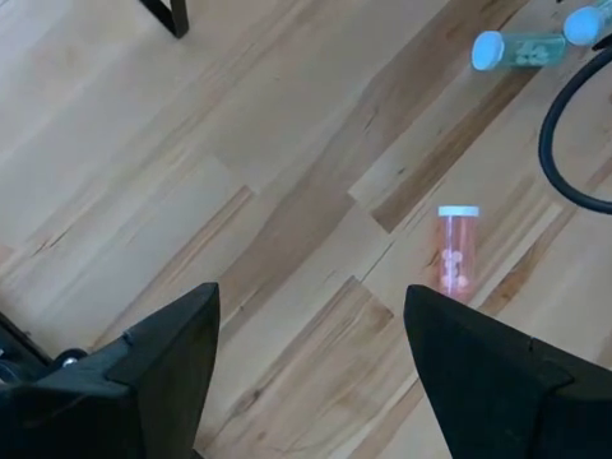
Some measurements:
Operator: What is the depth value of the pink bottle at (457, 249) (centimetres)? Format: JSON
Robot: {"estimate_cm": 30.6}
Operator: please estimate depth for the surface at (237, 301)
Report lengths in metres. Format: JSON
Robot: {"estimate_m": 0.282}
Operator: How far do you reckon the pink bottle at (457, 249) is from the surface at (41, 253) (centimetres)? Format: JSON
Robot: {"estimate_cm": 28.7}
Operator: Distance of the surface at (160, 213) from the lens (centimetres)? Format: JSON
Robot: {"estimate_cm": 27.5}
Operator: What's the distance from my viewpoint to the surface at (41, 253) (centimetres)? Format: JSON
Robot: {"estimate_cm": 26.0}
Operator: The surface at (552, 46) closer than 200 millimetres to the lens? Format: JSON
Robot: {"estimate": false}
